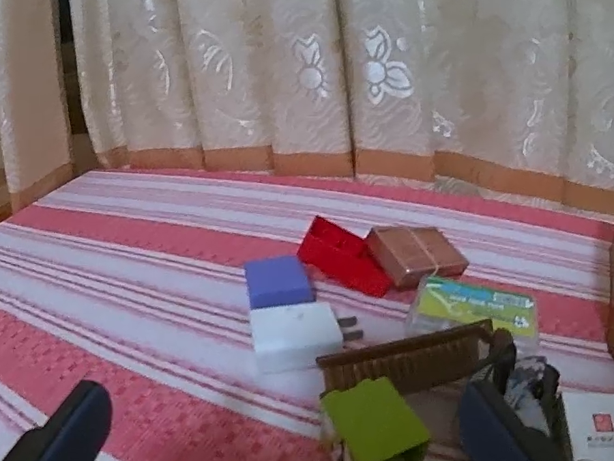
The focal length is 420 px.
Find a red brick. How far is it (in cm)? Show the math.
Position in the image: (338, 251)
Edges: (304, 235), (394, 286)
Span in pixels = √((394 - 304)² + (286 - 235)²) = 103 px
Physical span ≈ 6.7 cm
Distance = focal length × physical span / span in pixels = 420 × 6.7 / 103 = 27.3 cm
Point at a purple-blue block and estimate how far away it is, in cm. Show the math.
Position in the image: (278, 279)
Edges: (246, 285), (310, 277)
Span in pixels = √((310 - 246)² + (285 - 277)²) = 64 px
Physical span ≈ 4.0 cm
Distance = focal length × physical span / span in pixels = 420 × 4.0 / 64 = 26.2 cm
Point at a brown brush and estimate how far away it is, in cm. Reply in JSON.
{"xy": [403, 360], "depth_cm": 19.4}
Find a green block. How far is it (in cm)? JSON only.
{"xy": [374, 436], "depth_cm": 14.7}
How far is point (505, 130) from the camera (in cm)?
38.1
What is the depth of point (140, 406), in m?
0.203
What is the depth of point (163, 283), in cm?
30.8
